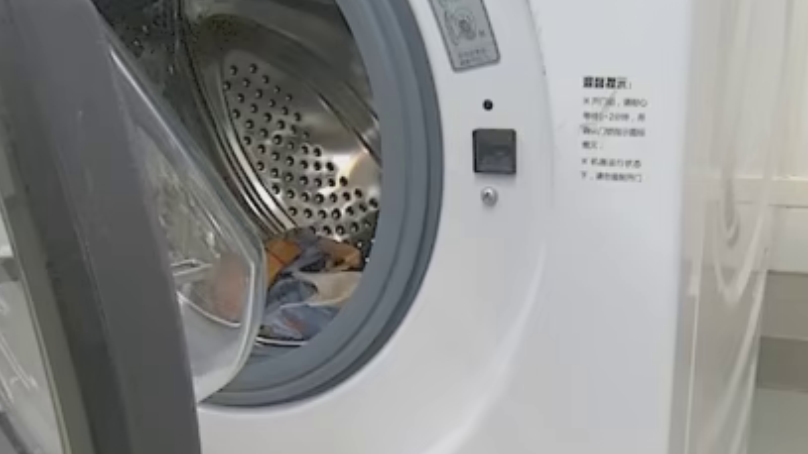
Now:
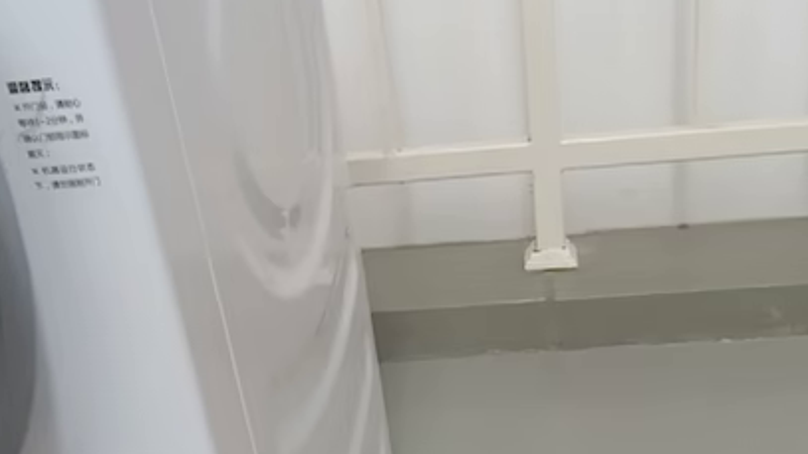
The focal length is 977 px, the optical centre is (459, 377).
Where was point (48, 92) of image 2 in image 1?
[620, 90]
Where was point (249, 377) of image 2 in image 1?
[695, 384]
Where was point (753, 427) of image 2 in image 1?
out of view
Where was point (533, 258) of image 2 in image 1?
out of view
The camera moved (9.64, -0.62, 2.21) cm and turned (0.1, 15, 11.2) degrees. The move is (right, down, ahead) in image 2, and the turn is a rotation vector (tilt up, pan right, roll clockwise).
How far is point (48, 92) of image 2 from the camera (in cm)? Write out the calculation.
Match in image 1: (620, 90)
Lens distortion: small
Without the rotation = (620, 90) rotated by (-0.1, -15, -11.2) degrees = (305, 91)
Shift in x = 305 − 48 = 257 px
Pixels from centre = 305 − 459 = -154 px
Depth = (focal length × move right − pixels from centre × move ahead) / shift = (977 × 9.64 − (-154) × 2.21) / 257 = (9418.28 − (-340.34)) / 257 = 9758.62 / 257 = 38.0 cm
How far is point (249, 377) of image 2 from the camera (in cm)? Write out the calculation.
Match in image 1: (695, 384)
Lens distortion: small
Without the rotation = (695, 384) rotated by (-0.1, -15, -11.2) degrees = (433, 365)
Shift in x = 433 − 249 = 184 px
Pixels from centre = 433 − 459 = -26 px
Depth = (focal length × move right − pixels from centre × move ahead) / shift = (977 × 9.64 − (-26) × 2.21) / 184 = (9418.28 − (-57.46)) / 184 = 9475.74 / 184 = 51.5 cm
